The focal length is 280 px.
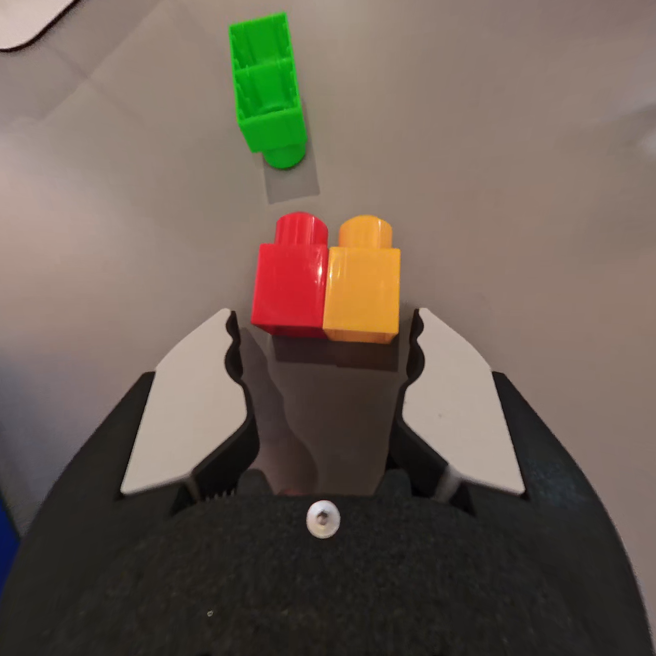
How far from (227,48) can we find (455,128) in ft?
0.555

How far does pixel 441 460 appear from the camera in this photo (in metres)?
0.063

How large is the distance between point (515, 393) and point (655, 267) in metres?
0.132

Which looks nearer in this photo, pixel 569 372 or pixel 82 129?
pixel 569 372

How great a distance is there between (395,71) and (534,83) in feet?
0.273

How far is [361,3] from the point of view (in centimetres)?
19.0

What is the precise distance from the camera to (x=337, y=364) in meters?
0.143

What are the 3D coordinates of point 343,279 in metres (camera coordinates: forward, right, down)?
(0.119, 0.007, -0.021)

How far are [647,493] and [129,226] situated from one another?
300 mm

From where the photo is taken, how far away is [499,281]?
14.3cm

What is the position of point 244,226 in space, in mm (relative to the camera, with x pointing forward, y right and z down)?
(165, -50, -61)

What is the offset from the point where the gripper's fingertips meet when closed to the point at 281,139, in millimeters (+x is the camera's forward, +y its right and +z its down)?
(0, -23, -89)

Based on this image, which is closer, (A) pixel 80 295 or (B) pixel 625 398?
(B) pixel 625 398

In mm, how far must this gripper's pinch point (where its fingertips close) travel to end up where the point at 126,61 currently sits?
244

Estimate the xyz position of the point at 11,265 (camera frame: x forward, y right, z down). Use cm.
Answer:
(17.6, -20.2, -4.0)

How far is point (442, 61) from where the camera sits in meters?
0.174

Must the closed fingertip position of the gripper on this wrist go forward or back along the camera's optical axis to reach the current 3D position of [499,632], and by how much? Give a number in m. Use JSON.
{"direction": "back", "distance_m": 0.106}

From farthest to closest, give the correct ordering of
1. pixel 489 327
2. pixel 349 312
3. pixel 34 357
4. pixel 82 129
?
pixel 82 129 > pixel 34 357 > pixel 489 327 > pixel 349 312

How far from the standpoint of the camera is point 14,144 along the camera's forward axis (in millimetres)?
196

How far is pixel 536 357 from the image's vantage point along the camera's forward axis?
13.4cm

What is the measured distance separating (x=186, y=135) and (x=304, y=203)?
98 mm

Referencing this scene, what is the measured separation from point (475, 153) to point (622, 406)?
14.9cm

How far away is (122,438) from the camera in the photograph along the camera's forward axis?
0.219ft

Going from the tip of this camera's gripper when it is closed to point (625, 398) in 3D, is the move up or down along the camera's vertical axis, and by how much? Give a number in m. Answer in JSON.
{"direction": "down", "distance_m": 0.042}

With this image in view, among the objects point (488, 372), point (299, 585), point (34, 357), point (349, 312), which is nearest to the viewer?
point (299, 585)

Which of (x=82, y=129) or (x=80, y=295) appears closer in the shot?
(x=80, y=295)

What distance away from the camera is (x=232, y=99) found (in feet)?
0.606
